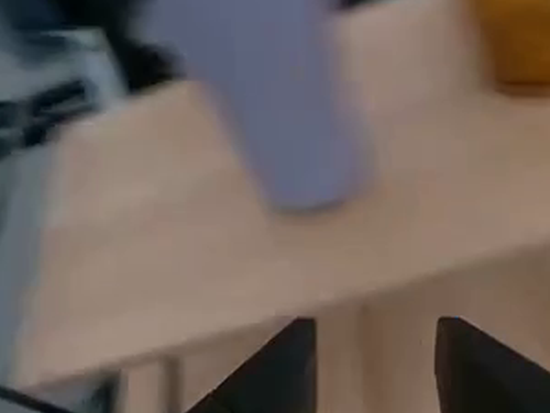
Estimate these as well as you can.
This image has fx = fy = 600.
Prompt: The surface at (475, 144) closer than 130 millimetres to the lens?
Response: No

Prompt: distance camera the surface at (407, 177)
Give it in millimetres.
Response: 281 millimetres

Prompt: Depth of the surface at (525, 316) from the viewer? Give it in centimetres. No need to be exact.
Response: 36 centimetres

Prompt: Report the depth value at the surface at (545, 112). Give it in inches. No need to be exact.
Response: 11 inches

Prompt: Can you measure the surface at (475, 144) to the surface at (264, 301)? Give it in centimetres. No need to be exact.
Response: 12 centimetres

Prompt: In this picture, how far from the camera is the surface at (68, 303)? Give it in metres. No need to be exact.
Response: 0.33 metres

